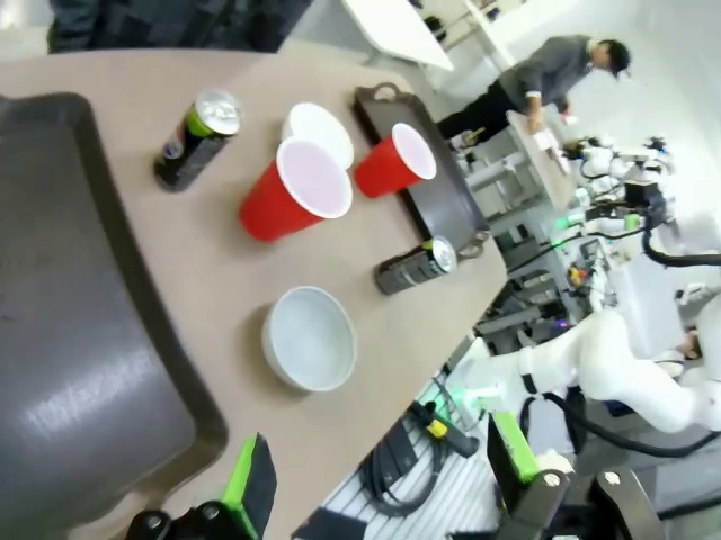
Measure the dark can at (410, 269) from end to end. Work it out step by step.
True span: about 12.8 cm
Edge pixels: (377, 286), (454, 248)
Span in the image = sqrt((454 - 377)^2 + (286 - 248)^2) = 86 px
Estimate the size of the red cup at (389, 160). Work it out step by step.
True span: about 12.9 cm
Edge pixels: (355, 173), (429, 145)
Span in the image = sqrt((429 - 355)^2 + (173 - 145)^2) = 79 px
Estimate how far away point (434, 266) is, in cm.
54.1
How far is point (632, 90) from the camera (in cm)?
298.1
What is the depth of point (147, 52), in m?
0.431
